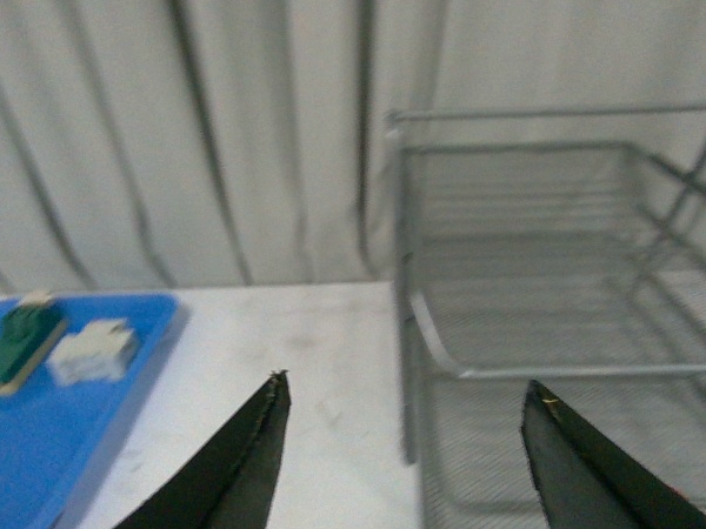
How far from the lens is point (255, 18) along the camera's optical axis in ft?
1.46

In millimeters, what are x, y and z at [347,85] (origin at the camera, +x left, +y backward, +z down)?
(5, -467, -176)

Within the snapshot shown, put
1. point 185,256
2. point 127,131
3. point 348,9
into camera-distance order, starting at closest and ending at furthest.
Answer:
point 348,9 → point 127,131 → point 185,256

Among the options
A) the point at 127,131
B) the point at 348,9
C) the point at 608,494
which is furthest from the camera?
the point at 127,131

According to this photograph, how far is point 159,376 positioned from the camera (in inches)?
19.60

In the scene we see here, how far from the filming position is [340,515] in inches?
13.81

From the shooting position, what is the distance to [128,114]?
492 millimetres

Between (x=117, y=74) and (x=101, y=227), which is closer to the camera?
(x=117, y=74)

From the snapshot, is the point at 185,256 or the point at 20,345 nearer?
the point at 20,345

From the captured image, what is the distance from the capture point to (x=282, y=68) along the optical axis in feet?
1.55

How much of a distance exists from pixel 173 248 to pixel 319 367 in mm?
246

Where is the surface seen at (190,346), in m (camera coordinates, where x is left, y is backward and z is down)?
(0.187, -0.537, 0.094)

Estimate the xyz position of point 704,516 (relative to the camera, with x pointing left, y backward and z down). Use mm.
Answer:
(-50, -64, 36)

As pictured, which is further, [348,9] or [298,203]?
[298,203]

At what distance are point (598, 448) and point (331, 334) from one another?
1.559 ft

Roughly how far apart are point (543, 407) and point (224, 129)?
47.6 cm

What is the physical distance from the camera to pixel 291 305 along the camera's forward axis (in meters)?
0.60

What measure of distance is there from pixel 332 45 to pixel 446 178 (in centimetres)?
18.5

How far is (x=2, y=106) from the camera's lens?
1.635 feet

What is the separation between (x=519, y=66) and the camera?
462 millimetres

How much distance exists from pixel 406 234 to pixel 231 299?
0.31m

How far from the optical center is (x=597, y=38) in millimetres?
447

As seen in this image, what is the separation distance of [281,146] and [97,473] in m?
0.36
